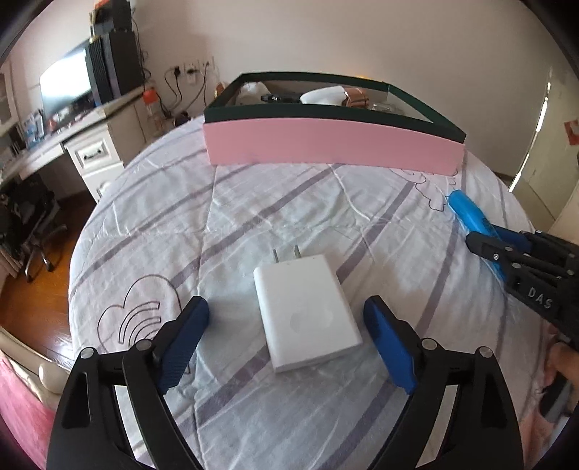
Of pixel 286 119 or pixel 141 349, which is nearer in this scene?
pixel 141 349

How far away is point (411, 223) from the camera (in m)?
0.154

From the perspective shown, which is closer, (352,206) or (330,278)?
(330,278)

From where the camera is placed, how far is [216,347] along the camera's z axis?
97 mm

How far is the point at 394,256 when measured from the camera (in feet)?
0.440

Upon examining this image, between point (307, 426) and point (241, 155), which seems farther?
point (241, 155)

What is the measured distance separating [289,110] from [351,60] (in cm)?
126.4

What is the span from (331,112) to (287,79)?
23.2 centimetres

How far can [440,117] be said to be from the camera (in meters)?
0.203

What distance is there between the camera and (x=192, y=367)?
0.089m

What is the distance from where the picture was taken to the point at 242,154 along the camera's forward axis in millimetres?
198

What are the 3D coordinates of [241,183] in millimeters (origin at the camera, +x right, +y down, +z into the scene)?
(-36, -46, 182)

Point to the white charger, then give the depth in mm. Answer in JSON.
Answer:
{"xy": [307, 312], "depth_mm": 97}

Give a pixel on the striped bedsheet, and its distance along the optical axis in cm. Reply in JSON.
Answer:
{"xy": [325, 202], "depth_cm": 16.7}

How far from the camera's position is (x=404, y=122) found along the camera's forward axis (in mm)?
169

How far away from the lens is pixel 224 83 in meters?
1.002

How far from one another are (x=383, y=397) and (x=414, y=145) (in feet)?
0.715

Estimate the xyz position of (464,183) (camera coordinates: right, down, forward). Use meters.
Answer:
(0.214, -0.065, 0.196)

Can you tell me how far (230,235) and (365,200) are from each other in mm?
107
